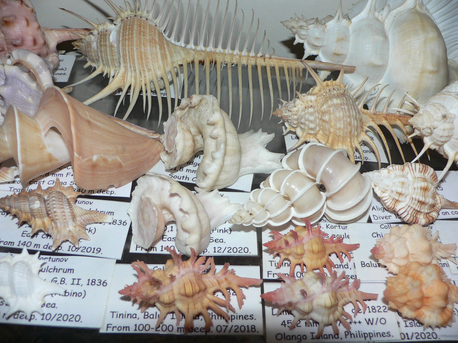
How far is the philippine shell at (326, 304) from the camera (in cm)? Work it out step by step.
Edge pixels: (261, 296), (377, 296)
Physical size ≈ 4.4 cm
Apparent size = 377 − 261 = 116 px
Focal length ≈ 460 px
Distance = focal length × physical size ÷ apparent size = 460 × 4.4 ÷ 116 = 17.4 cm
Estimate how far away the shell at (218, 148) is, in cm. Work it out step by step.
Edge pixels: (176, 106), (277, 168)
Physical size ≈ 5.9 cm
Apparent size = √((277 − 176)² + (168 − 106)²) = 119 px
Distance = focal length × physical size ÷ apparent size = 460 × 5.9 ÷ 119 = 22.8 cm
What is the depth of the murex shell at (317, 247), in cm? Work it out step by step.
Edge pixels: (262, 244), (359, 244)
Physical size ≈ 4.0 cm
Apparent size = 359 − 262 = 97 px
Distance = focal length × physical size ÷ apparent size = 460 × 4.0 ÷ 97 = 19.0 cm
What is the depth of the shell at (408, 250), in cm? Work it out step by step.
Edge pixels: (378, 261), (454, 243)
Physical size ≈ 3.3 cm
Apparent size = √((454 − 378)² + (261 − 243)²) = 78 px
Distance = focal length × physical size ÷ apparent size = 460 × 3.3 ÷ 78 = 19.5 cm
